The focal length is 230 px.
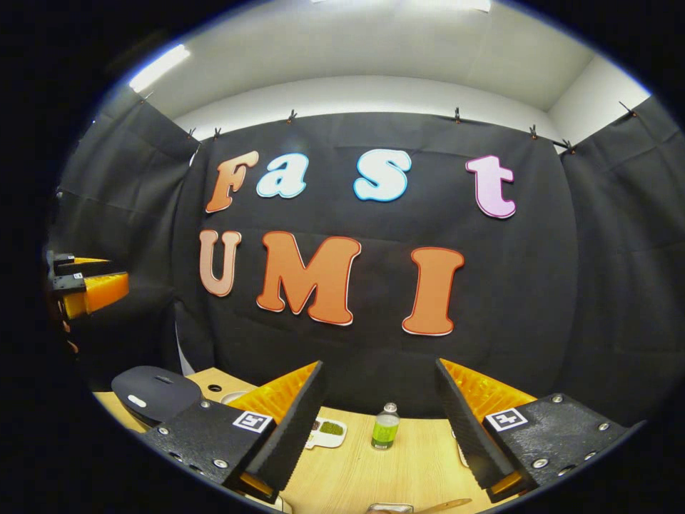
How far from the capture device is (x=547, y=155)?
2.027ft

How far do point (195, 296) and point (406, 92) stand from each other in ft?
5.385

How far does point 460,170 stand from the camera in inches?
27.04

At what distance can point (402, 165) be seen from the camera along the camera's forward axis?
74.2 centimetres

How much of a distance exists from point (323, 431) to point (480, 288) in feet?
2.303

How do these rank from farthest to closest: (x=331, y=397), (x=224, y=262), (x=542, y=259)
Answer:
(x=224, y=262) → (x=331, y=397) → (x=542, y=259)

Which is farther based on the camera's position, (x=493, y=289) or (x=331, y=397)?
(x=331, y=397)

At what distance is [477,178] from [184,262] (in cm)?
126.1

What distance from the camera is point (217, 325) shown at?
837 mm

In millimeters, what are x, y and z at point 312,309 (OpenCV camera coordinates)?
(-100, 192, 722)

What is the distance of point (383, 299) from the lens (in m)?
0.674

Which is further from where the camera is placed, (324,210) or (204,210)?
(204,210)

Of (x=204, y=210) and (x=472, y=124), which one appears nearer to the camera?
(x=472, y=124)

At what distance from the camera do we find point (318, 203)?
2.549 feet

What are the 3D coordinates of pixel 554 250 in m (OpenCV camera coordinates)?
(0.744, -0.034, 0.545)

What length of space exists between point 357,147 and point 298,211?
0.361 meters

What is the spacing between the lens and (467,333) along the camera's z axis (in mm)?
590

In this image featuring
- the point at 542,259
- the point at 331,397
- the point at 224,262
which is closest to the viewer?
the point at 542,259

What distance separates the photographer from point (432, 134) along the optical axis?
74.2 centimetres

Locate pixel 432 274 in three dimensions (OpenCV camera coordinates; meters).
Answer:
(0.269, 0.060, 0.648)

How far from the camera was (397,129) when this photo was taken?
2.546 feet

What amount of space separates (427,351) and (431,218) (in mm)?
481

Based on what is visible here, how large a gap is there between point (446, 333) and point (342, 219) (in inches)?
20.90
